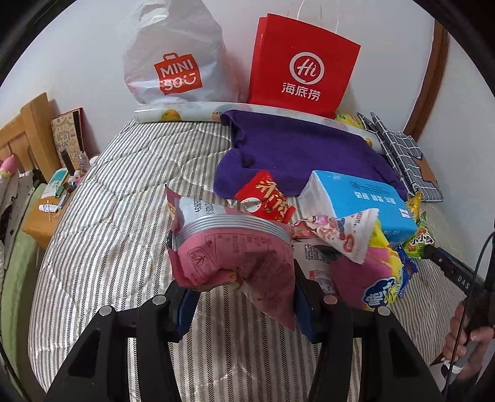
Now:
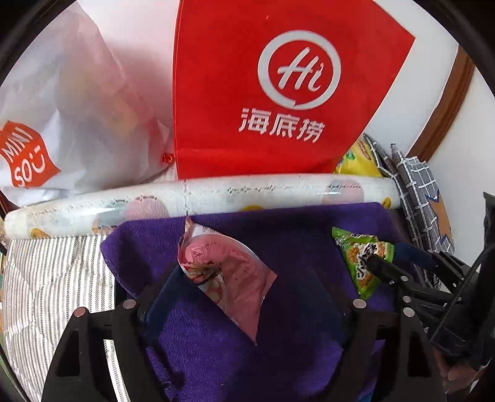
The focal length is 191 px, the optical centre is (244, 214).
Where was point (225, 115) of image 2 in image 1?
[276, 84]
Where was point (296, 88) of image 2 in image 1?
[305, 75]
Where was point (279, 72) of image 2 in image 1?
[298, 68]
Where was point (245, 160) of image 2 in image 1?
[284, 106]
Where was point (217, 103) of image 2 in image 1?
[274, 78]
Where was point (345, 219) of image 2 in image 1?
[336, 136]
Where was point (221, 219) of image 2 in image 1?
[277, 117]
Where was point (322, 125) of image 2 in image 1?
[319, 92]
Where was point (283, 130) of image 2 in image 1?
[301, 93]
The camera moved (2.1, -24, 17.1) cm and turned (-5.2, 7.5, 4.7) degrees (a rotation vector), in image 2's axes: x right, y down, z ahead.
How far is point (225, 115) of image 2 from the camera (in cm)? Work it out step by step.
Match in image 1: (276, 84)
Lens distortion: too large to triangulate
Depth by eye: about 16.3 cm
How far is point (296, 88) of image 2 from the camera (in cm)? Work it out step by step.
Match in image 1: (305, 75)
Lens distortion: too large to triangulate
Depth by eye: about 14.5 cm
